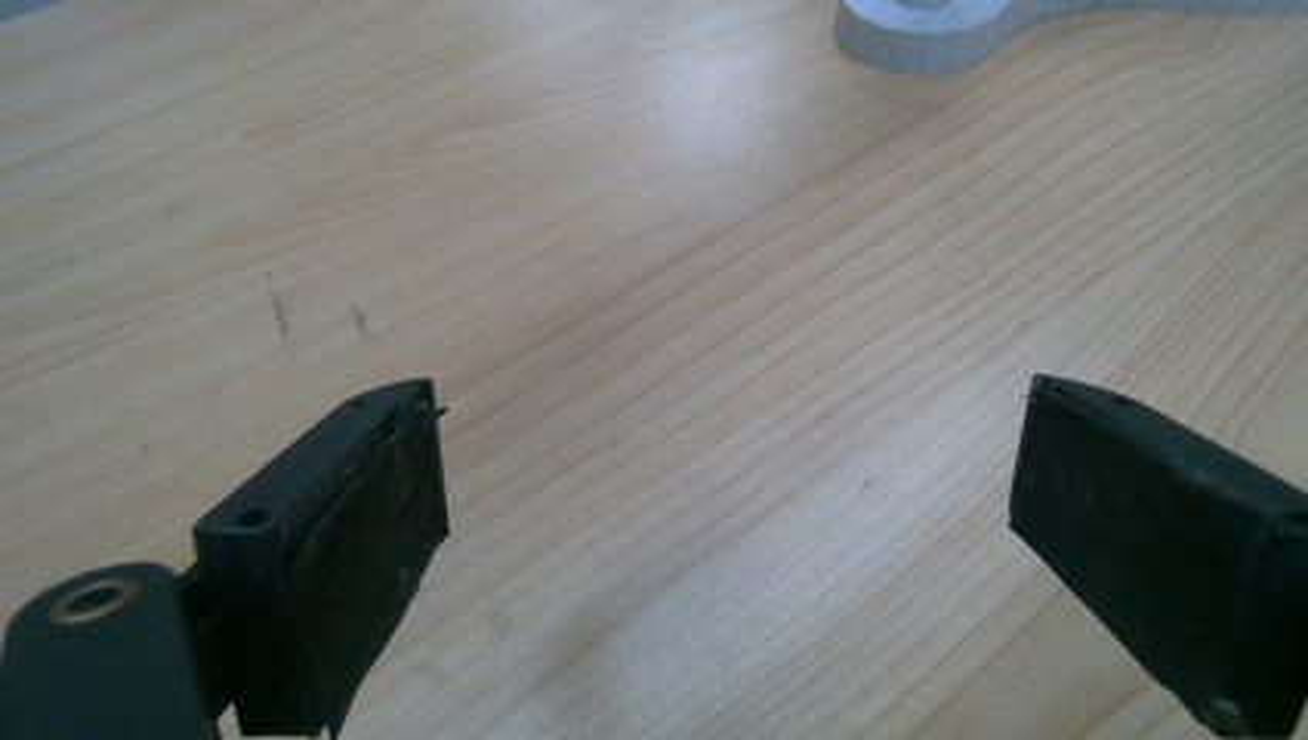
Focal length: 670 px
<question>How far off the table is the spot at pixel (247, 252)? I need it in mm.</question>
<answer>approx. 0 mm</answer>
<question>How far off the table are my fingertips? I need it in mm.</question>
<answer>approx. 46 mm</answer>
